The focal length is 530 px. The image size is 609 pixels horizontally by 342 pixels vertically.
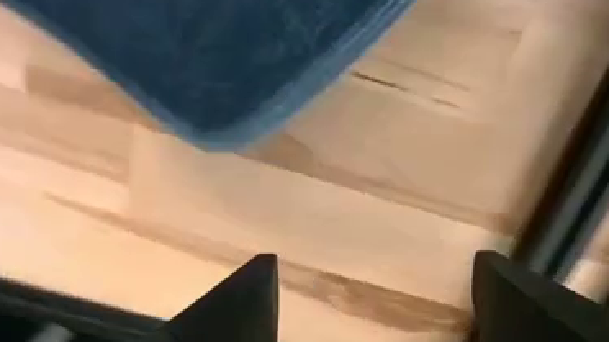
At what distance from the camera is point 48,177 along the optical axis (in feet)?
0.758

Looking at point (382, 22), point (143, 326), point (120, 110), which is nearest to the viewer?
point (382, 22)

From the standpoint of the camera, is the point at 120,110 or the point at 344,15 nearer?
the point at 344,15

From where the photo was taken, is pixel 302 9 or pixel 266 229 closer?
pixel 302 9

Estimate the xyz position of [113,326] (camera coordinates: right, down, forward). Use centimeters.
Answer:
(-9.2, 7.6, 26.1)

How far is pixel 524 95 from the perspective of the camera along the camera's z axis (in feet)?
0.661

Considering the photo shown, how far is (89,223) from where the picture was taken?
23.9 cm

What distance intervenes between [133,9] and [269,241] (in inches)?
4.24

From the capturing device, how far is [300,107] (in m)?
0.201

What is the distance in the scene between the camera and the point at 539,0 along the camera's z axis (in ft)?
0.617

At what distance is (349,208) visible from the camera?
0.227 meters

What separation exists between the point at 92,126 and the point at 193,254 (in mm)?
69

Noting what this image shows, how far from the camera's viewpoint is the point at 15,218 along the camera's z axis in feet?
0.788

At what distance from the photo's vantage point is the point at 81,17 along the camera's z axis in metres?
0.198

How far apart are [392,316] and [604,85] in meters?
0.136

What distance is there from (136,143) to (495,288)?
0.164m

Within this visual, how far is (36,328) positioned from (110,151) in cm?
10.5

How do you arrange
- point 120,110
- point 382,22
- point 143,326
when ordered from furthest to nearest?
point 143,326 → point 120,110 → point 382,22

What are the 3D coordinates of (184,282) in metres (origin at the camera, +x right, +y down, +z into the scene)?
(-0.055, 0.052, 0.249)

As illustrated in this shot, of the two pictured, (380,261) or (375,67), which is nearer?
(375,67)

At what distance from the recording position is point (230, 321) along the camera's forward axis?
76 millimetres

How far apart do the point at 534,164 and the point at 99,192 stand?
18.3 centimetres

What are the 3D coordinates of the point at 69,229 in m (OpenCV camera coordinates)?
(-0.104, 0.026, 0.241)
